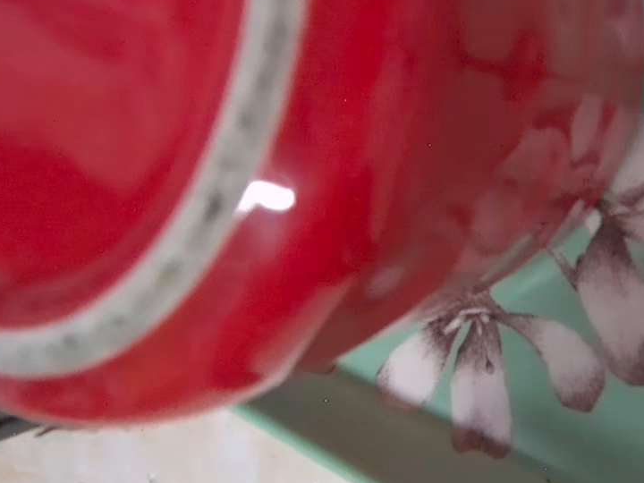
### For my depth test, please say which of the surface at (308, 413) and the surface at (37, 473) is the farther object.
the surface at (37, 473)

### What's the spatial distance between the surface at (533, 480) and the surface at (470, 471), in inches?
0.5 inches

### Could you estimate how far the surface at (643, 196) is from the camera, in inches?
4.2 inches

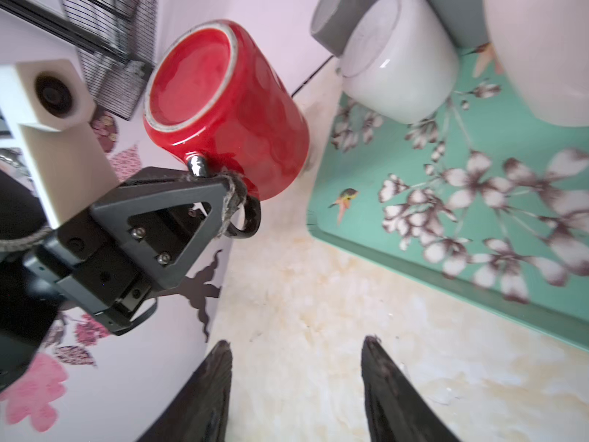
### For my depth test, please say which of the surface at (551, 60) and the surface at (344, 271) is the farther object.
the surface at (344, 271)

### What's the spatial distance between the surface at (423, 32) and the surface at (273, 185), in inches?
6.9 inches

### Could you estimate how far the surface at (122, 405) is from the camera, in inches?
25.6 inches

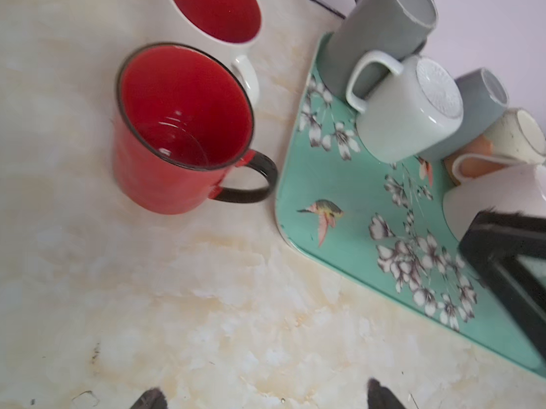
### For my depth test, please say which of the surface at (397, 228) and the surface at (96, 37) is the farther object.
the surface at (397, 228)

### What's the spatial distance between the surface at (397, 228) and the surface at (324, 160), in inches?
4.6 inches

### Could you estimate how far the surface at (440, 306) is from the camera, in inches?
15.0 inches

